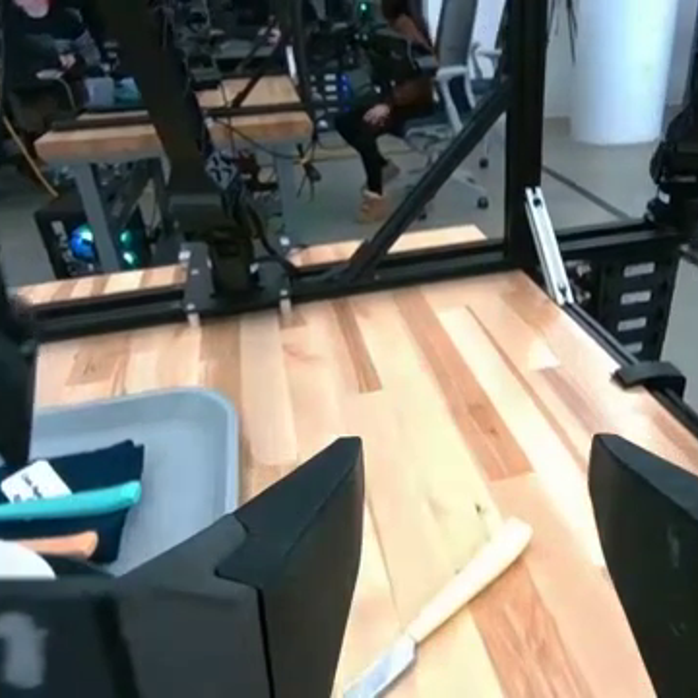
> How far off is the knife at (x=501, y=551) from whoever took this picture (cm)? A rough figure will do.
41 cm.
> Operator question: how far should I jog the arm left/right and up/down to center on the knife at (x=501, y=551) (cm)? A rough figure will do.
Right by 4 cm, down by 21 cm.
